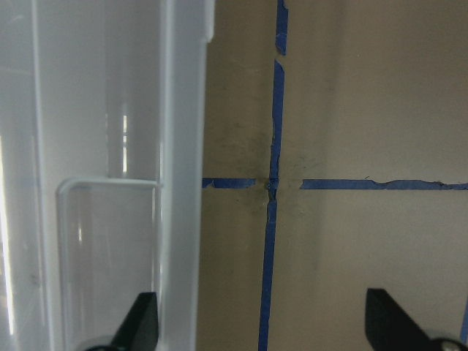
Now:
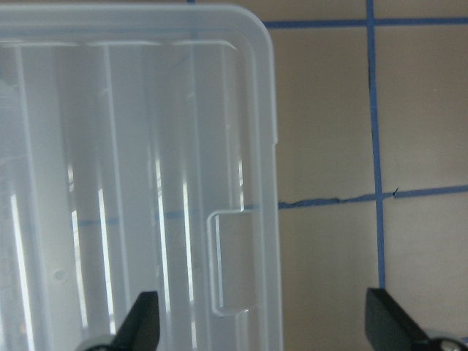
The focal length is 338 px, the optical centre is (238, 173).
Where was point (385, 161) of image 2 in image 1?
out of view
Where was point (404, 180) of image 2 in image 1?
out of view
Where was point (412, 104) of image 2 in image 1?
out of view
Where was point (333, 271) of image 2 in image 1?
[418, 275]
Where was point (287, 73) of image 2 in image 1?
out of view
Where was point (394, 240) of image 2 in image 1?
out of view
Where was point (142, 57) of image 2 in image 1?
out of view
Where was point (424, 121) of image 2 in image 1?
out of view
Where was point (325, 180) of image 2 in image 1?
[430, 157]
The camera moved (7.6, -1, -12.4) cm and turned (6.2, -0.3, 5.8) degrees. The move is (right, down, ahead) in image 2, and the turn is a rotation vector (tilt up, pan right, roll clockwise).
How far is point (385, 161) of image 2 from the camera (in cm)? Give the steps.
Same point in image 1: out of view, so can't triangulate
Estimated depth ≈ 47.3 cm
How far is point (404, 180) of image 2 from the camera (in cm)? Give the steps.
Same point in image 1: out of view, so can't triangulate
Estimated depth ≈ 47.9 cm
